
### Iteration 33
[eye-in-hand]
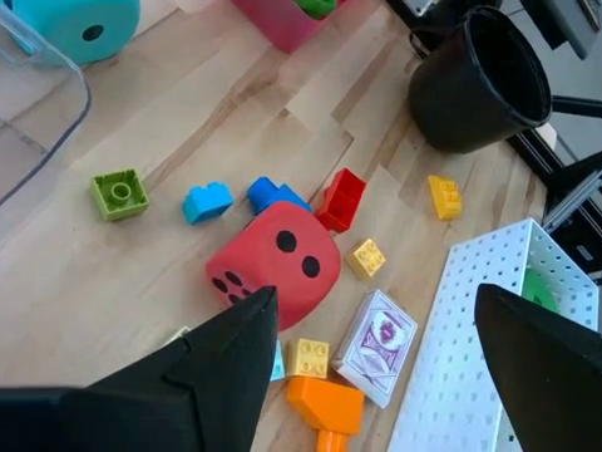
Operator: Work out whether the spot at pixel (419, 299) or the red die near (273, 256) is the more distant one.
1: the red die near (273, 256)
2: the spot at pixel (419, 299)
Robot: 2
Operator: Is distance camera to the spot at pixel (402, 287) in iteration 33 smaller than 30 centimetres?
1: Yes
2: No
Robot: 2
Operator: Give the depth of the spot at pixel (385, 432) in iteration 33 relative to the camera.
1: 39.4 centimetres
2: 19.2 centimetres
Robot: 1

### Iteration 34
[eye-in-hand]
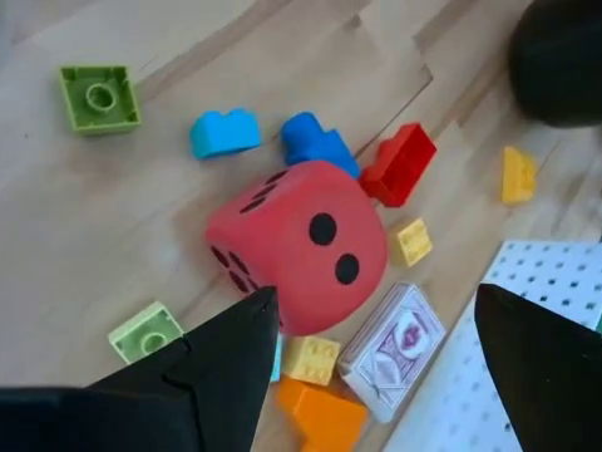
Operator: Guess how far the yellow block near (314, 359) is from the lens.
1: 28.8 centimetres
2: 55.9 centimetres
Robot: 1
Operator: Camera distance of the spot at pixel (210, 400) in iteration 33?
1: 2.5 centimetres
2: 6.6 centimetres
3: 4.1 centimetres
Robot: 2

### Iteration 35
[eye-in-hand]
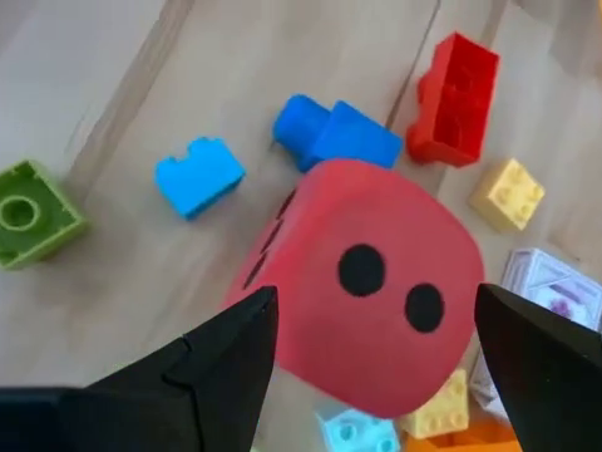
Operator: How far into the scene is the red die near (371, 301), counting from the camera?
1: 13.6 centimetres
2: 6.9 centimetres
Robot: 1
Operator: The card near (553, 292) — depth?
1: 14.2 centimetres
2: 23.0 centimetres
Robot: 2
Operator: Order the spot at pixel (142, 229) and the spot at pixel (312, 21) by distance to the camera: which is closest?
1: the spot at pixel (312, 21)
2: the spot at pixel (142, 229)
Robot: 2

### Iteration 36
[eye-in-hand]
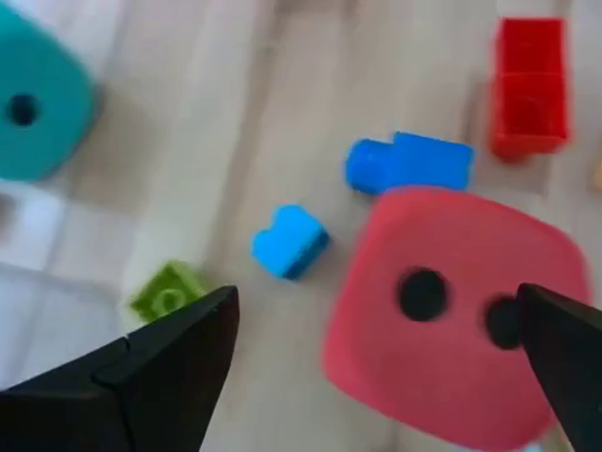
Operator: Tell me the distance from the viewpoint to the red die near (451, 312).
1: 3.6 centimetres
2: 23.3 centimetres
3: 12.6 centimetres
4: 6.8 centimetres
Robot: 3
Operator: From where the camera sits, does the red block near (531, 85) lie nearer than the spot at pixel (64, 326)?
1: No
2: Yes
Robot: 2
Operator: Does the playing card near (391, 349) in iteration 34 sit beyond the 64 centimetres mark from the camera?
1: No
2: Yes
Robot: 1

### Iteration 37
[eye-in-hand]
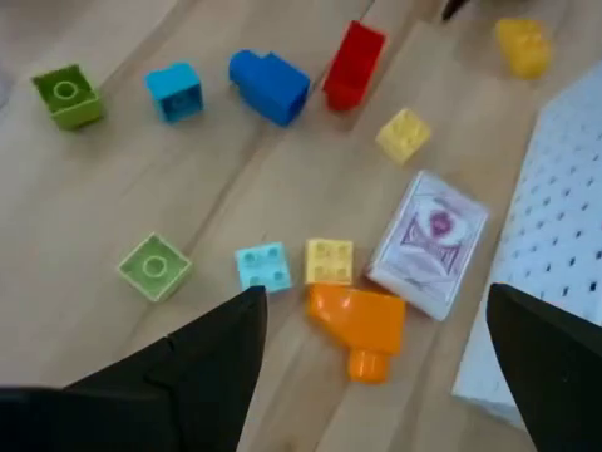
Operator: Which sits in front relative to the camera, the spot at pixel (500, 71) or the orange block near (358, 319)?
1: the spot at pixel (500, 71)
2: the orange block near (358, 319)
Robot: 2
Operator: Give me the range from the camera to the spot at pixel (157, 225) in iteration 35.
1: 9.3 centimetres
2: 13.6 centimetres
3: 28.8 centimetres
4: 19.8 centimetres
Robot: 4
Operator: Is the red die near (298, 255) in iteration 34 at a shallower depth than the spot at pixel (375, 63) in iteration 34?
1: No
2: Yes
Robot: 2

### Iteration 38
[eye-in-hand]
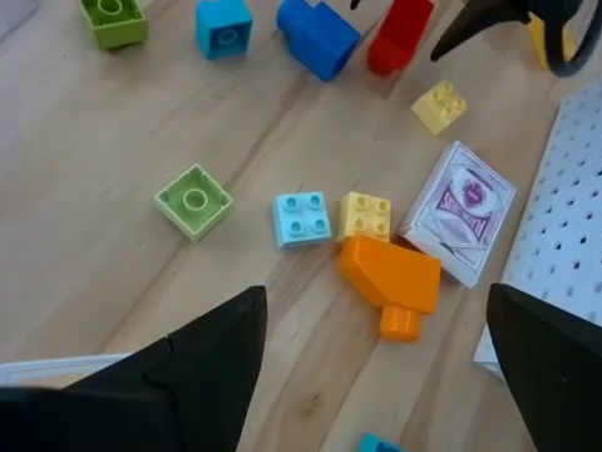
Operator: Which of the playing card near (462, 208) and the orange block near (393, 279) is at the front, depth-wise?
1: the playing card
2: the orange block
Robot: 2
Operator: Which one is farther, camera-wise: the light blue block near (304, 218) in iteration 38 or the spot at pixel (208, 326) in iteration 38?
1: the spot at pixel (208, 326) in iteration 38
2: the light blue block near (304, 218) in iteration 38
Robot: 2
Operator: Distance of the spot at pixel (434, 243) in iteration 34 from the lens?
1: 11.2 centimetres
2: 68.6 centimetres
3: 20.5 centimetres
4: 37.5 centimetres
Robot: 4
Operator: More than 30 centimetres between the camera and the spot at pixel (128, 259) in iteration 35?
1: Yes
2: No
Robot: 2
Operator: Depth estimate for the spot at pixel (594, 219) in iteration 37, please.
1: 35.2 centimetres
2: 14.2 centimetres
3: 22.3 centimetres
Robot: 3
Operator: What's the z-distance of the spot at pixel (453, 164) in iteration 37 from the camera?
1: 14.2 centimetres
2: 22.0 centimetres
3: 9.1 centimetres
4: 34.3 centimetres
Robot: 4
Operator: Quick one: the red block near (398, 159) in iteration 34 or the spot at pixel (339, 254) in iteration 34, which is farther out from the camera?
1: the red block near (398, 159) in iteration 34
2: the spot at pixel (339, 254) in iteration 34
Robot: 1
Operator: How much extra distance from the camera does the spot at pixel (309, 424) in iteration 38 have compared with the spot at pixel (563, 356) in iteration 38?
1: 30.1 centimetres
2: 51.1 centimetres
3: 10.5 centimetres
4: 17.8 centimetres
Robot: 4
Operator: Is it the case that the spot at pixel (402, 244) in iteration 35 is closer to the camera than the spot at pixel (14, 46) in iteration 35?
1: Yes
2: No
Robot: 1
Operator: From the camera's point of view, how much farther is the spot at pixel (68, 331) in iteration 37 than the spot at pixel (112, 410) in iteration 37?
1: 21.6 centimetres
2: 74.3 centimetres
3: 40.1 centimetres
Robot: 1
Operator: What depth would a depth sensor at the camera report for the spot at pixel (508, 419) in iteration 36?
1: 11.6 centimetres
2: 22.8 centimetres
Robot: 1
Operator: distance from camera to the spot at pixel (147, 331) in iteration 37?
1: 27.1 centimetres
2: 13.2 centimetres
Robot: 1
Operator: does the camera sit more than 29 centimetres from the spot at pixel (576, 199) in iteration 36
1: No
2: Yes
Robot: 1
